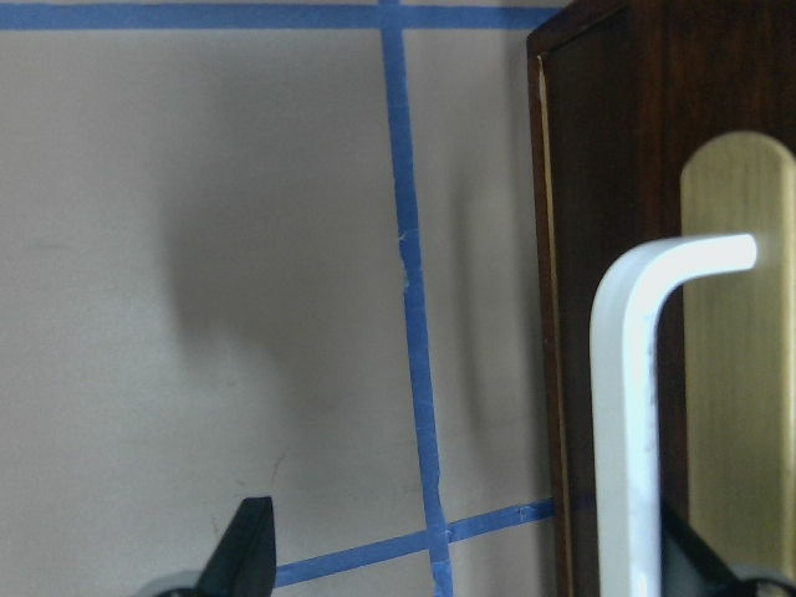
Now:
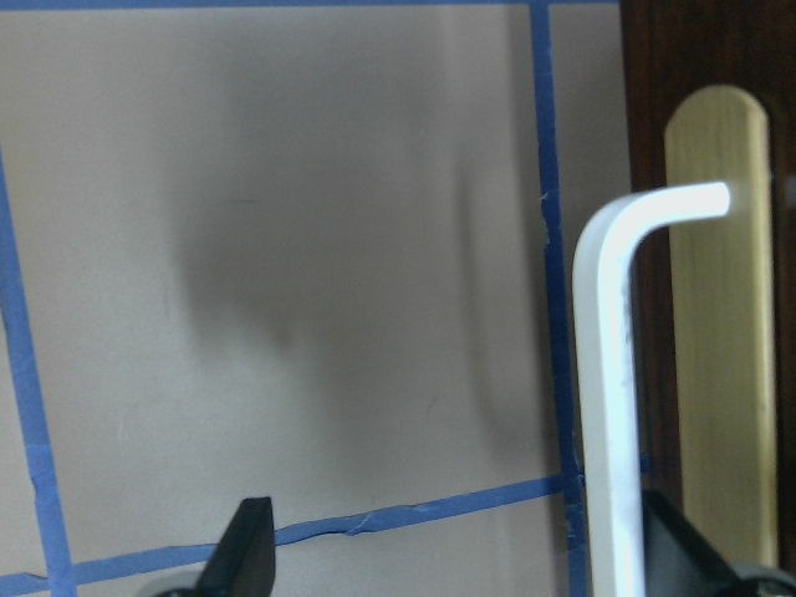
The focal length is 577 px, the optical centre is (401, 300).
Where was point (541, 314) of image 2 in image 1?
[401, 362]
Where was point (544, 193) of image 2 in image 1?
[401, 233]
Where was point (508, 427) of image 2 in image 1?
[366, 483]
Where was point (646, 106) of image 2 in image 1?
moved
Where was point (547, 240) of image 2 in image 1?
[407, 282]
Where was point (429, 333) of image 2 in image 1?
[275, 387]
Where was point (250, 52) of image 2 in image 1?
[55, 81]
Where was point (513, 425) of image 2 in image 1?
[372, 481]
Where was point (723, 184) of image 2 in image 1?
moved
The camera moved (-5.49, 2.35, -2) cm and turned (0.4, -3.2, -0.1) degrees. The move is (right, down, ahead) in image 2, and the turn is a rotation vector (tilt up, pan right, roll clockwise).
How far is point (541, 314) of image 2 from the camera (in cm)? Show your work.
Match in image 1: (401, 362)
Lens distortion: small
With the camera's turn undone = (401, 362) rotated by (-0.4, 3.2, 0.1) degrees = (433, 366)
Disparity in x = 433 - 541 = -108 px
Pixels from centre = 433 - 401 = 32 px
Depth = (focal length * move right - pixels from centre * move ahead) / disparity = (577 * (-5.49) - 32 * (-2)) / (-108) = (-3167.73 - (-64)) / (-108) = -3103.73 / (-108) = 28.7 cm
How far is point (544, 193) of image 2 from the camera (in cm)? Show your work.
Match in image 1: (401, 233)
Lens distortion: small
With the camera's turn undone = (401, 233) rotated by (-0.4, 3.2, 0.1) degrees = (433, 237)
Disparity in x = 433 - 544 = -111 px
Pixels from centre = 433 - 401 = 32 px
Depth = (focal length * move right - pixels from centre * move ahead) / disparity = (577 * (-5.49) - 32 * (-2)) / (-111) = (-3167.73 - (-64)) / (-111) = -3103.73 / (-111) = 28.0 cm
